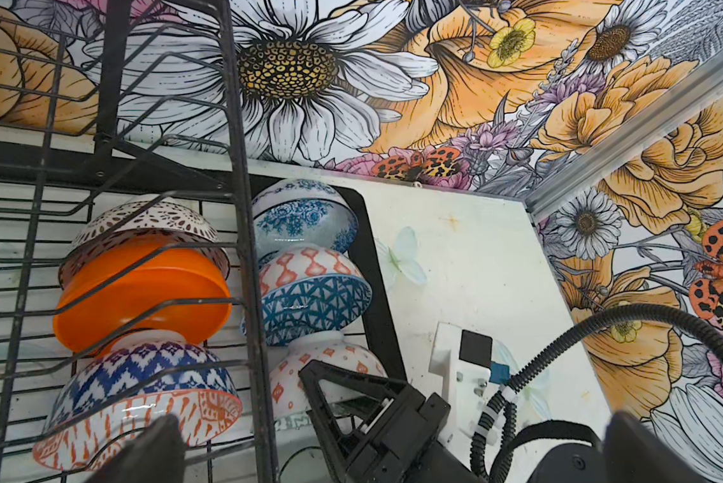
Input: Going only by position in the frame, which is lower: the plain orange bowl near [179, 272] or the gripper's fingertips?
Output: the gripper's fingertips
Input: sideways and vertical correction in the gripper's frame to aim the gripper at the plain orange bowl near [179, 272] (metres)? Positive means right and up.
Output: -0.150, -0.094
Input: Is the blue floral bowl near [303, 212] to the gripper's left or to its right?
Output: left
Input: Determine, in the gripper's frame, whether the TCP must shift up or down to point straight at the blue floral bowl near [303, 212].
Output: down
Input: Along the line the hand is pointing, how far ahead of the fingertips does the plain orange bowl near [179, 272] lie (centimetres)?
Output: 19.1
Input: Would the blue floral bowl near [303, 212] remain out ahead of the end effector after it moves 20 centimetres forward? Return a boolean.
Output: true
